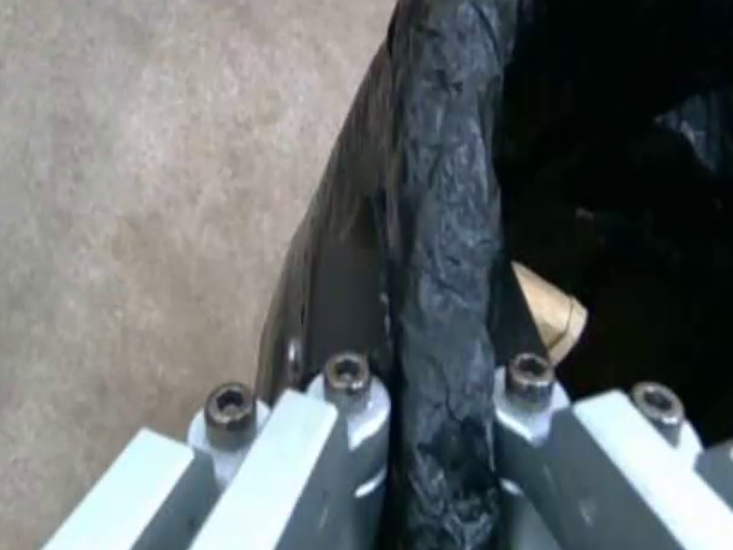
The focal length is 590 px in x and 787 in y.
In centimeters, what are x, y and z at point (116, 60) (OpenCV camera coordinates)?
(-26.0, -16.8, 59.9)

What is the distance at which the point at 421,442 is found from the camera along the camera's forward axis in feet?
0.267

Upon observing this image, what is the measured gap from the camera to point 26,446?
410mm

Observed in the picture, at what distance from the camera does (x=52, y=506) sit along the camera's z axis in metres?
0.404

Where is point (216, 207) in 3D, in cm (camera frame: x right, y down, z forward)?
(-15.0, -5.1, 58.6)

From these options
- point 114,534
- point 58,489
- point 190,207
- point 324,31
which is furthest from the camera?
point 324,31

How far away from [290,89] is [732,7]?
598 millimetres

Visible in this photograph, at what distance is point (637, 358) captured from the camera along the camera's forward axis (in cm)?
24.6

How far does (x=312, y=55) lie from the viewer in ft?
2.546

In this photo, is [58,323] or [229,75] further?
[229,75]

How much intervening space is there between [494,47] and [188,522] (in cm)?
7.7

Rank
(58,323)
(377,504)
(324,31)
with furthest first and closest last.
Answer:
(324,31)
(58,323)
(377,504)

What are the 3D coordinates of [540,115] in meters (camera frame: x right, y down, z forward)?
(0.056, -0.038, 0.189)

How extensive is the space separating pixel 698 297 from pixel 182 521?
0.216 m

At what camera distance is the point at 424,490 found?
0.080 meters

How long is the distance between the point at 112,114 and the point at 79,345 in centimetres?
19.5

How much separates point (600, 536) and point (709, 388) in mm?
203

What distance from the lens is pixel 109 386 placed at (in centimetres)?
45.7

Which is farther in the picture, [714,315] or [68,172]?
[68,172]

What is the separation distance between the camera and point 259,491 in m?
0.066

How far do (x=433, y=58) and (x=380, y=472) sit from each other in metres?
0.054

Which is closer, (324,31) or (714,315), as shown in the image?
(714,315)

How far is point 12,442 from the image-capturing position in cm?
40.6
